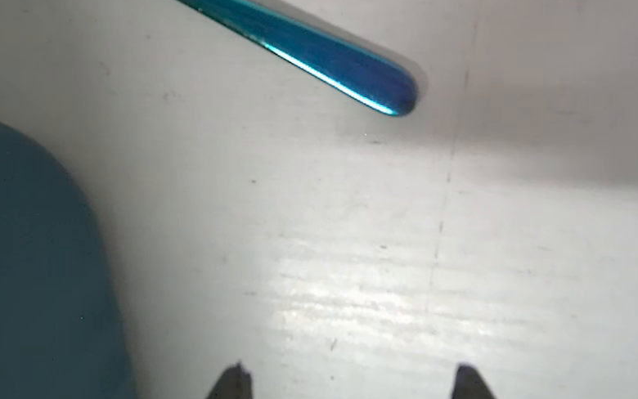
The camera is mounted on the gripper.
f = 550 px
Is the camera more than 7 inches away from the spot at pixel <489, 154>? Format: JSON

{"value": false}

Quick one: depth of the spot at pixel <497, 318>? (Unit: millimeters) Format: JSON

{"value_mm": 141}

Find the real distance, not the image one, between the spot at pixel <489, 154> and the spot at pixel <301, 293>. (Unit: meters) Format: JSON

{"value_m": 0.060}

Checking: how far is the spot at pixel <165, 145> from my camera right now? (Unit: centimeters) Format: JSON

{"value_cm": 14.7}

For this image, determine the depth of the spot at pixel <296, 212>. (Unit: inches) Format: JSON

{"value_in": 5.7}

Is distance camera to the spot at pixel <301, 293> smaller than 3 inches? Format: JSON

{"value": false}

